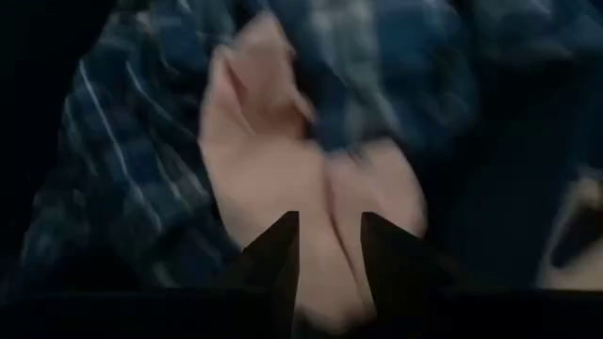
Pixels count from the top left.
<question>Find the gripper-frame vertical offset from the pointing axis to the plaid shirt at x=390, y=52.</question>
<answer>up 6.0 cm</answer>
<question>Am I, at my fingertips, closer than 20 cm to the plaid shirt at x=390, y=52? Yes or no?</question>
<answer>yes</answer>
